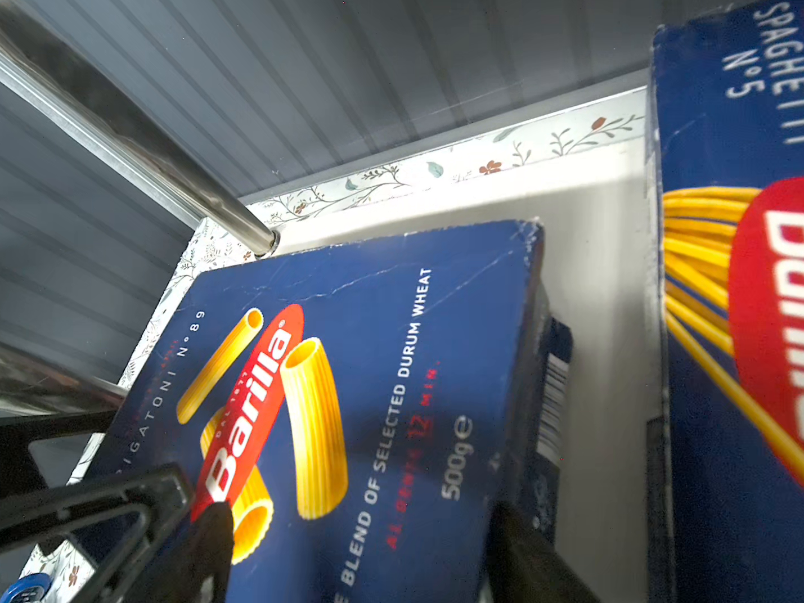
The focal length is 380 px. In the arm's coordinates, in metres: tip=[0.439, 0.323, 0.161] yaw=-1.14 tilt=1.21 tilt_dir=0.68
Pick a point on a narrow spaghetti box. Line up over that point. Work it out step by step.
Narrow spaghetti box: pixel (786, 329)
Spot straight below the gripper: (369, 528)
Offset right in the picture ≈ 0.105 m
Offset up in the picture ≈ 0.033 m
Picture right, in the arm's axes = (cos(yaw), sin(yaw)) = (cos(-1.14), sin(-1.14)) = (0.418, -0.909)
Picture up, in the arm's axes = (-sin(yaw), cos(yaw)) = (0.909, 0.418)
Move = offset right × picture right + offset up × picture up = 0.105 × (0.418, -0.909) + 0.033 × (0.909, 0.418) = (0.074, -0.082) m
Goal = tip + move = (0.439, 0.323) + (0.074, -0.082) = (0.513, 0.241) m
Distance to move = √(0.074² + (-0.082)²) = 0.110 m
Already lined up (within 0.02 m)? 0.110 ≥ 0.02, so no
